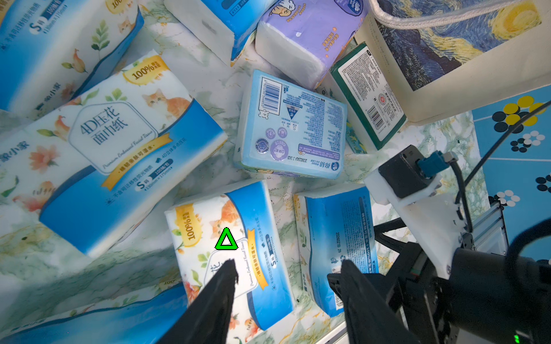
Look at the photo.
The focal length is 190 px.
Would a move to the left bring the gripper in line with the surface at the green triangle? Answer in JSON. {"estimate": true}
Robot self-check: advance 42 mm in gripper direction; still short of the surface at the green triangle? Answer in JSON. {"estimate": true}
